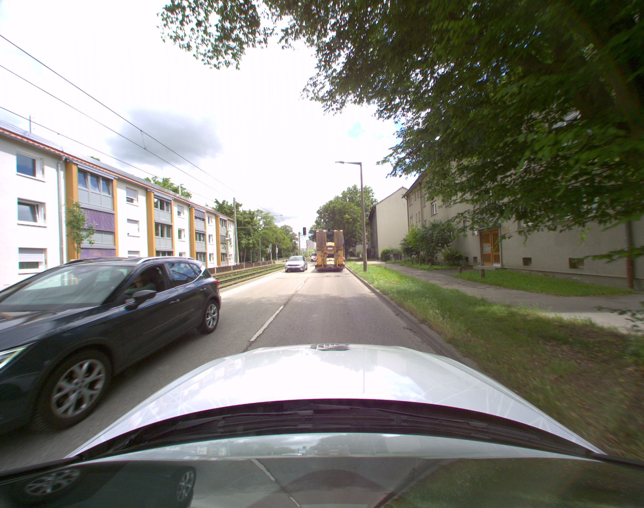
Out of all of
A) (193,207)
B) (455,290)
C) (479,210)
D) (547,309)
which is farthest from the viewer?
(193,207)

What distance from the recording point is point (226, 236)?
3263cm

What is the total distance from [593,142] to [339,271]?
18352mm

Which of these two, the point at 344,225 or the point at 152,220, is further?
the point at 344,225

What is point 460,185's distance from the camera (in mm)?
3873

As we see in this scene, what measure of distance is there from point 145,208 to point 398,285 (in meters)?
23.8

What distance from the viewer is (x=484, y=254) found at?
14607 millimetres

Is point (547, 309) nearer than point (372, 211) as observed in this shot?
Yes

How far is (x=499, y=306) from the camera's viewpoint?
203 inches

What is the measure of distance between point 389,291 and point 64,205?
56.4 ft

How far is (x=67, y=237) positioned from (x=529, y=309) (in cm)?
2330

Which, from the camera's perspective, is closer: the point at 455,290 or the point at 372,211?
the point at 455,290

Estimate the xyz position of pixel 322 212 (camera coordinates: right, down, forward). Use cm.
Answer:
(-91, -843, 5144)

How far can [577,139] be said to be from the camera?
197cm

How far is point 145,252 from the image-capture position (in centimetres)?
2174

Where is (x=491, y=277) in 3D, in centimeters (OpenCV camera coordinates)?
(673, 100, 982)

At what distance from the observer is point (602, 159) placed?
2083 millimetres

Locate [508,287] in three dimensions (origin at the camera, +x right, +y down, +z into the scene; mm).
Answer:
(6273, 1185, 8299)

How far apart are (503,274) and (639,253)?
9519 millimetres

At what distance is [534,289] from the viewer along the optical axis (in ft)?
24.6

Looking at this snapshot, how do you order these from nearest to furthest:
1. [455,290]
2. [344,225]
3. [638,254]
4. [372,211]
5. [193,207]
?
[638,254] < [455,290] < [193,207] < [344,225] < [372,211]

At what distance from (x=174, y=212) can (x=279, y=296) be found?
77.1 ft

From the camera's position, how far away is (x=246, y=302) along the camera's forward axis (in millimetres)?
7881
